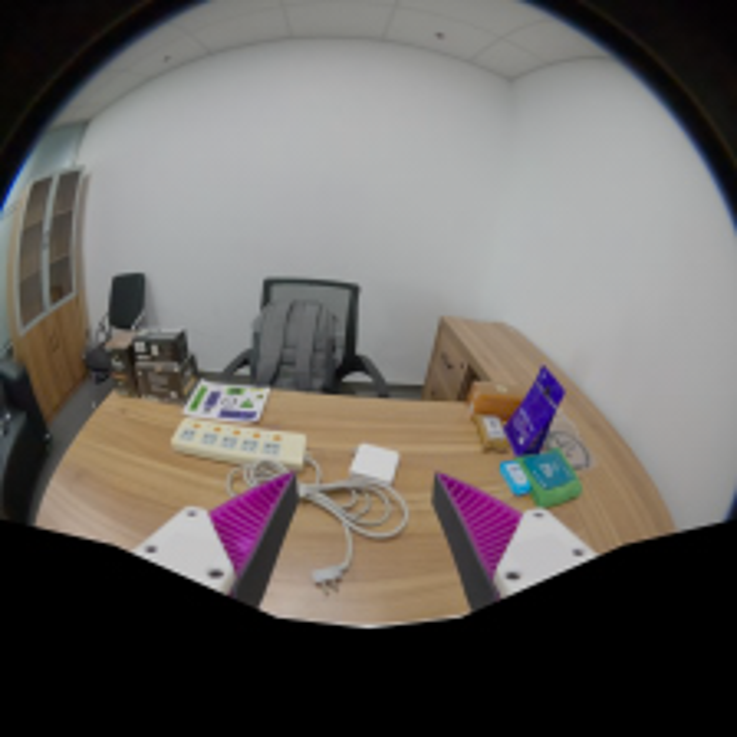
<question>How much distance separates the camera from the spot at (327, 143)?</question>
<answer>Roughly 1211 mm from the viewpoint.</answer>
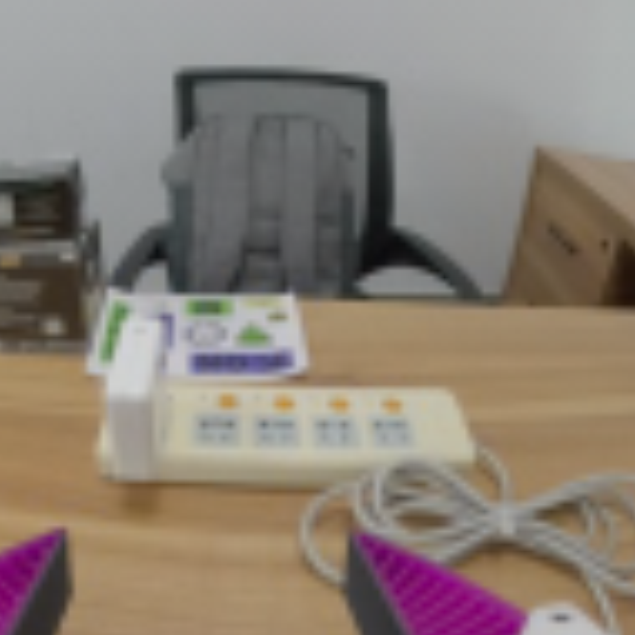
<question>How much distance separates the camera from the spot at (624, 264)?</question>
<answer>Roughly 1030 mm from the viewpoint.</answer>
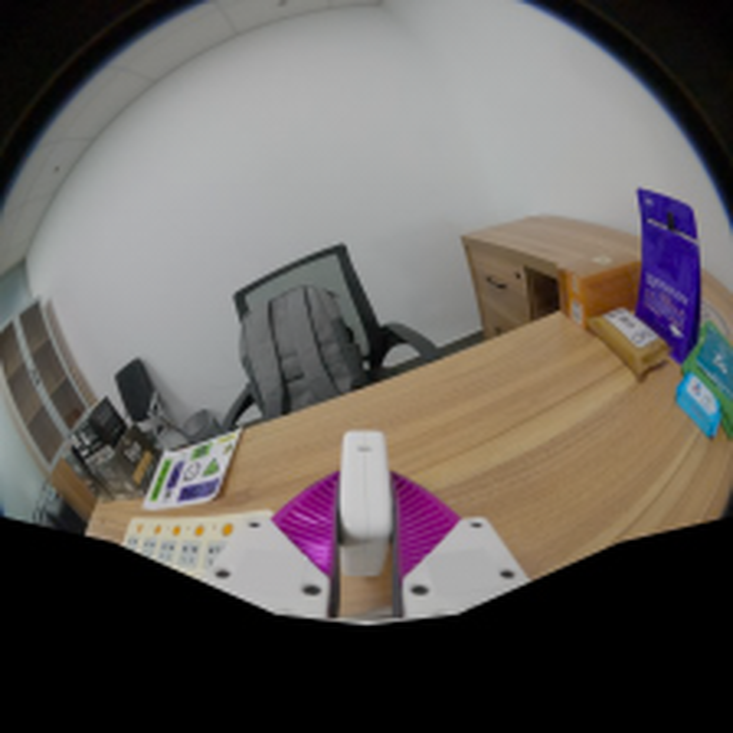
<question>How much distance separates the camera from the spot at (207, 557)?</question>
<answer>Roughly 177 mm from the viewpoint.</answer>
